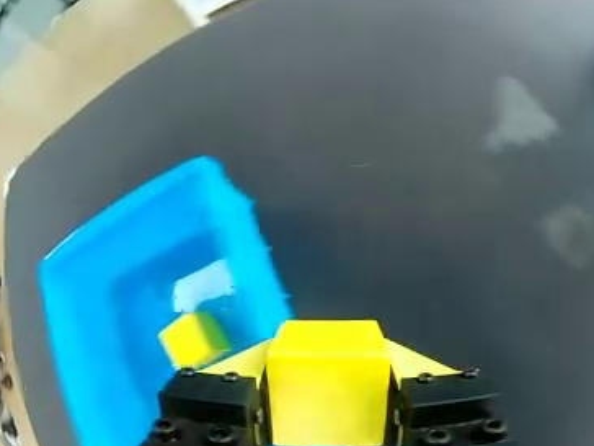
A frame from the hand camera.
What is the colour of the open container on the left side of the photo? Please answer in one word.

Blue

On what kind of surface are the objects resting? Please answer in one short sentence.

The objects are resting on a dark, flat surface.

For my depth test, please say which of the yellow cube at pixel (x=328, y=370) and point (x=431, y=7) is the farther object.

point (x=431, y=7)

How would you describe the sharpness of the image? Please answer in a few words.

Soft and somewhat blurry.

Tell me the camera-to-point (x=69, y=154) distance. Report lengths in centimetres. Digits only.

33.6

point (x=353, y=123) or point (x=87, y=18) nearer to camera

point (x=353, y=123)

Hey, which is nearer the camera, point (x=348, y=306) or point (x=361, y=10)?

point (x=348, y=306)

